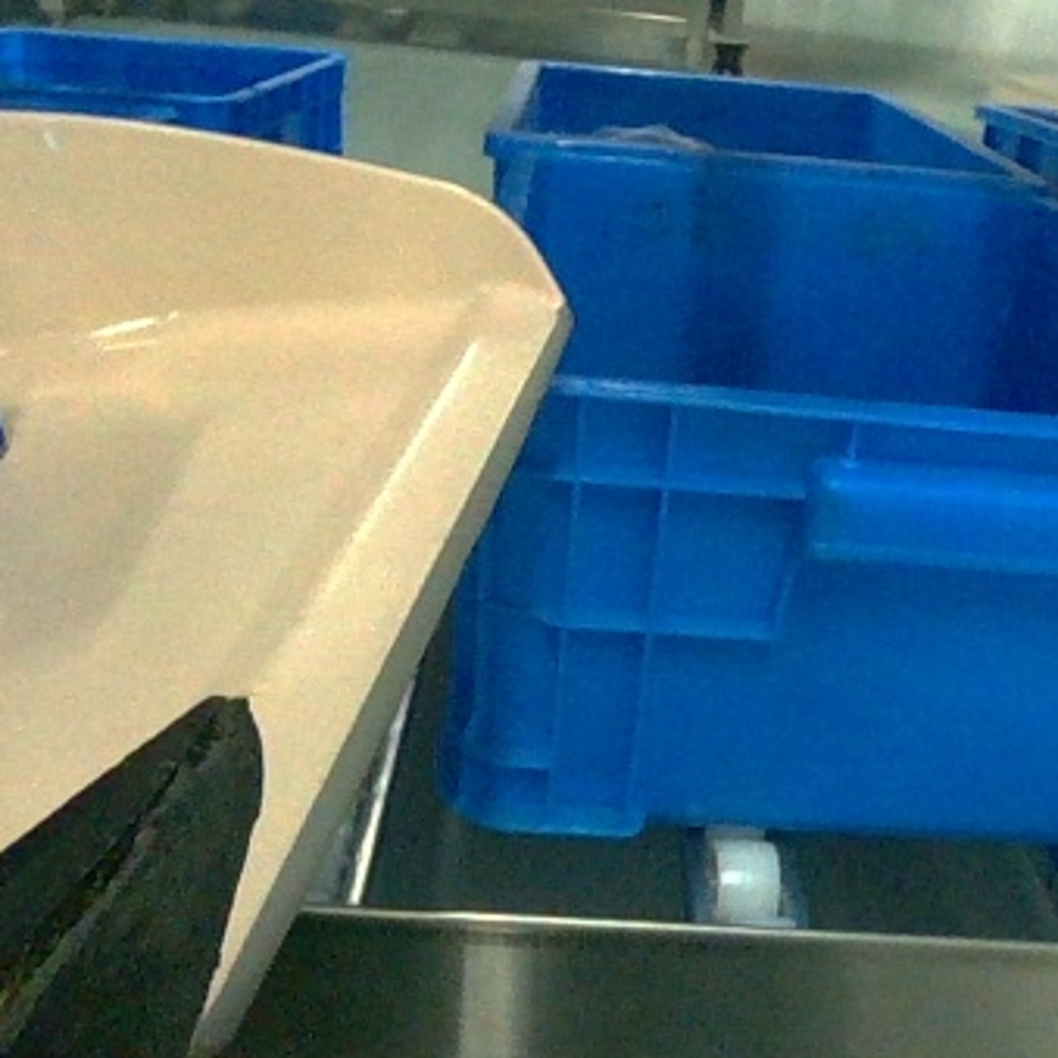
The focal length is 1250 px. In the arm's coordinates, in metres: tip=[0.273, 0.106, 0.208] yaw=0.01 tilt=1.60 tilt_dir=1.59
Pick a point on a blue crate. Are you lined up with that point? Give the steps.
Blue crate: at (940, 504)
Where the gripper would land if lowered straight down: below the picture
Gap right in the picture: about 0.087 m
Gap up in the picture: about 0.242 m
Picture right, in the arm's axes = (cos(yaw), sin(yaw)) = (cos(0.01), sin(0.01)) = (1.000, 0.010)
Picture up, in the arm's axes = (-sin(yaw), cos(yaw)) = (-0.010, 1.000)
Move = gap right * picture right + gap up * picture up = 0.087 * (1.000, 0.010) + 0.242 * (-0.010, 1.000) = (0.085, 0.243) m
Goal = tip + move = (0.273, 0.106) + (0.085, 0.243) = (0.358, 0.349) m
Distance to move = sqrt(0.085^2 + 0.243^2) = 0.257 m
Lined up (within 0.02 m)? 0.257 >= 0.02, so no
